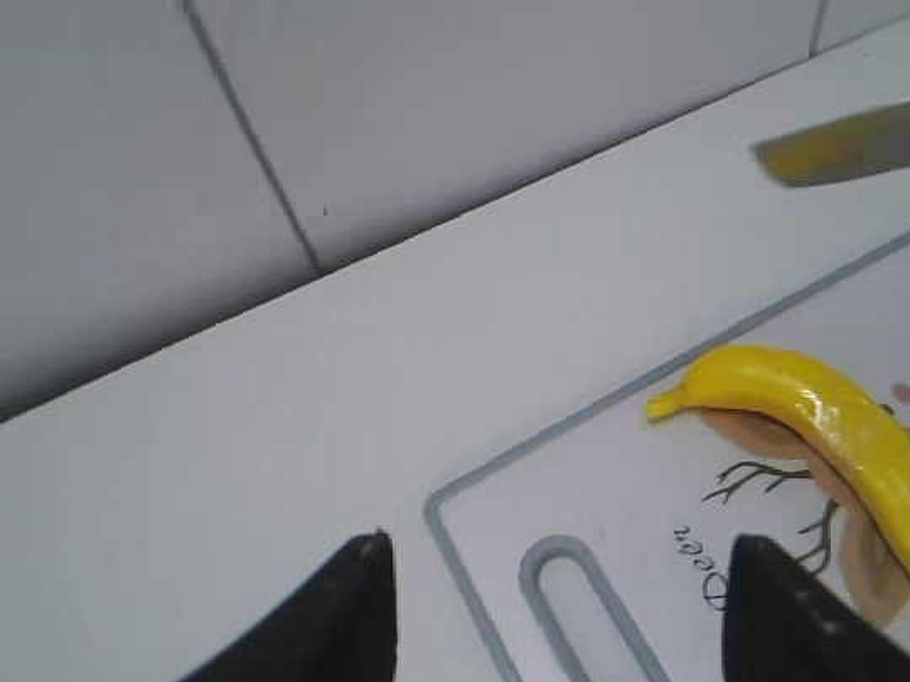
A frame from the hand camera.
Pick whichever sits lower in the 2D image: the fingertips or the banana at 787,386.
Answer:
the fingertips
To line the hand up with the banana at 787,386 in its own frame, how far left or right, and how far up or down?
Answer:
right: 0.122 meters / down: 0.081 meters
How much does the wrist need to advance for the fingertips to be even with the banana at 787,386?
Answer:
0.301 meters
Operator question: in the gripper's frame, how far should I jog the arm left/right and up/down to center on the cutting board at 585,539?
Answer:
right: 0.018 meters / down: 0.158 meters
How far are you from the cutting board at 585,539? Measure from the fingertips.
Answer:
0.318 meters
